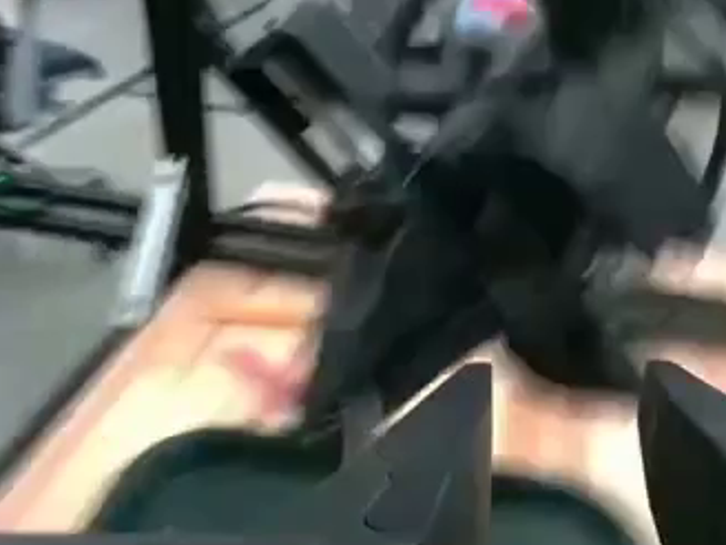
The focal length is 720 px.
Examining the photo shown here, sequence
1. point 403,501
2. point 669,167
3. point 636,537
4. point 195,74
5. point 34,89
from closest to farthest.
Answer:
point 403,501, point 669,167, point 636,537, point 195,74, point 34,89

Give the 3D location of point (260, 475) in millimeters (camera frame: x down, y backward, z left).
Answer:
(144, -534, 70)

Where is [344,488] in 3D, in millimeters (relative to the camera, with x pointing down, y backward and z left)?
(20, -67, 1)

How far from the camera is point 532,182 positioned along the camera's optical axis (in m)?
0.232

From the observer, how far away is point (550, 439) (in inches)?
22.40

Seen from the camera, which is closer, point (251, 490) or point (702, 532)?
point (702, 532)

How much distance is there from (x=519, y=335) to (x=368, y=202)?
0.069 m

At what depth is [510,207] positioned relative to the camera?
0.772 feet

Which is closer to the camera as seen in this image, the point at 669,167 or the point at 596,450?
the point at 669,167

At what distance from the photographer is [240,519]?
1.645 feet

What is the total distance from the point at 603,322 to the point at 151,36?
18.49 inches

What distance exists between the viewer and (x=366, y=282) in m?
0.248

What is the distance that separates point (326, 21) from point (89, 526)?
383 mm

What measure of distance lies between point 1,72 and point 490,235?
1.739 meters

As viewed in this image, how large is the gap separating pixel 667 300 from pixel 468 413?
73.7 cm

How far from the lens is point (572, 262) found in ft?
0.783

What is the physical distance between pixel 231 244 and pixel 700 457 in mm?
687

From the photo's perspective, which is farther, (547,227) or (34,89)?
(34,89)

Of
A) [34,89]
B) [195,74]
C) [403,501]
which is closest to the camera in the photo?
[403,501]

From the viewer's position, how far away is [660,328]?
0.704 meters

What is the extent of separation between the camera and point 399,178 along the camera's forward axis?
24.0 cm

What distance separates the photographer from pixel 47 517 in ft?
1.625

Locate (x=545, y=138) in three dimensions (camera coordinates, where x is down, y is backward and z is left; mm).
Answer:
(-44, -230, -60)
